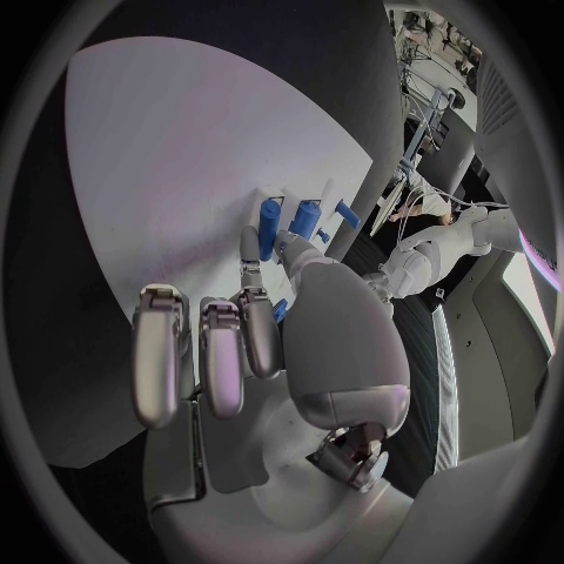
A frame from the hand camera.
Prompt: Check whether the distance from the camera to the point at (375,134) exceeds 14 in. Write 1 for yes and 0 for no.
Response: 0

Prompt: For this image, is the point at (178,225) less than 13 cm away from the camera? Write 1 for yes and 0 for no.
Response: 1

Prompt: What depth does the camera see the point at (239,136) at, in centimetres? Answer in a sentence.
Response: The range from the camera to the point at (239,136) is 8.0 cm.

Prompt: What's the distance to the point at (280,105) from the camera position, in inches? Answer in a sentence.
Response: The point at (280,105) appears at a camera distance of 3.2 in.

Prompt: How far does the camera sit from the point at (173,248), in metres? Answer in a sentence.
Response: Looking through the camera, the point at (173,248) is about 0.092 m away.

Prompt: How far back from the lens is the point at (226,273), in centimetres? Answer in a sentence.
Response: From where the picture was taken, the point at (226,273) is about 15.4 cm away.

